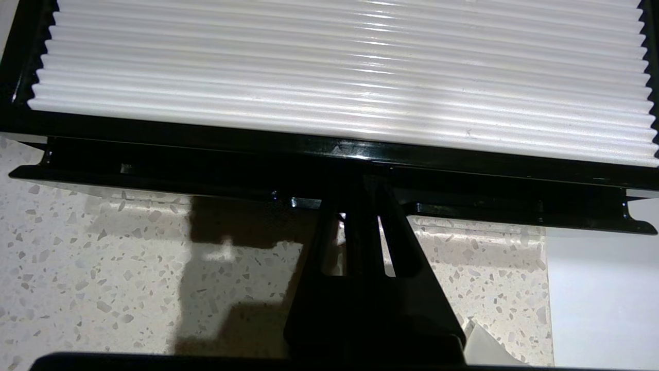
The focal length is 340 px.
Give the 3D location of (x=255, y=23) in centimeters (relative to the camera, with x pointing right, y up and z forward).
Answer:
(-2.3, 5.1, 10.2)

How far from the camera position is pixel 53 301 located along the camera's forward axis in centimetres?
14.9

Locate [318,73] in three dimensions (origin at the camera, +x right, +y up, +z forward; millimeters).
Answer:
(-3, 35, 102)

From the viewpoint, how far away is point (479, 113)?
102 millimetres

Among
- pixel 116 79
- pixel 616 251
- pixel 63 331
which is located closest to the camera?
pixel 116 79

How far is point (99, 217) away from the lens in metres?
0.157

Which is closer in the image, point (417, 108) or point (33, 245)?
point (417, 108)

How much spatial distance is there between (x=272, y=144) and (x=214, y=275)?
0.084m

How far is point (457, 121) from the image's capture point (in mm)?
101

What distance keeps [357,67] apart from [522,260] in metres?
0.121

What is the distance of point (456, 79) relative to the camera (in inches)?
4.04

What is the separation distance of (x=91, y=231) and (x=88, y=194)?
0.057 ft

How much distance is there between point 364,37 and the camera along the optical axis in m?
0.104

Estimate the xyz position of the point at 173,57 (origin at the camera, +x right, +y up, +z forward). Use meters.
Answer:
(-0.047, 0.039, 0.100)

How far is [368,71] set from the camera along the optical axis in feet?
0.337

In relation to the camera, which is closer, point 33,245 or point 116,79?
point 116,79

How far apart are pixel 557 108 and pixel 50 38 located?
16.0 centimetres

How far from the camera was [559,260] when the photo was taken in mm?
314

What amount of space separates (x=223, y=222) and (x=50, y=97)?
0.080 metres

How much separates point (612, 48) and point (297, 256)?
0.140 m

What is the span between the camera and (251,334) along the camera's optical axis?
0.150m

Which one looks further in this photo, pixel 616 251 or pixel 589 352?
pixel 616 251

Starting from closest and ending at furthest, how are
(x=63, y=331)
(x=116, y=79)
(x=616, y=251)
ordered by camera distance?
(x=116, y=79)
(x=63, y=331)
(x=616, y=251)
